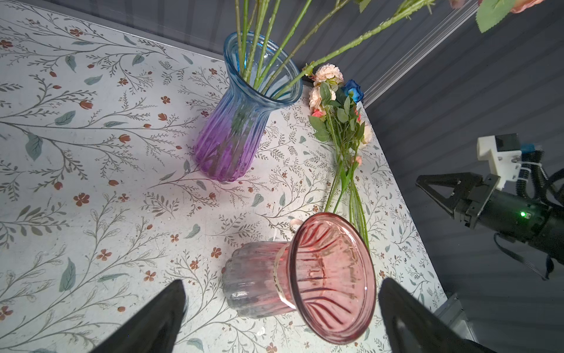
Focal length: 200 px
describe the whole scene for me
A table with a floral-patterned cover holds a blue and purple glass vase with stems in it, a pink glass vase and a loose bunch of flowers. Dark gripper fingers show at the bottom edge, and another black robot gripper is off to the right. The background is dark grey.
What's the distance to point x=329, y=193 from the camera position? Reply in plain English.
About 20.5 inches.
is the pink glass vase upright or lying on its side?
It's lying on its side.
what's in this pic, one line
A wrist-camera view of two glass vases and some flowers on a floral-patterned table, with another robot gripper at the right.
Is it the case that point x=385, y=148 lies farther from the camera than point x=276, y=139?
yes
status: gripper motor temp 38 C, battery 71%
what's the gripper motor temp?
The gripper motor temp is 38 C.
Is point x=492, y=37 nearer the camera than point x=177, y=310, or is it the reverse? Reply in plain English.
It's point x=177, y=310.
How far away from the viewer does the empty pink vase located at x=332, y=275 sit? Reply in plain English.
That's 8.7 inches.
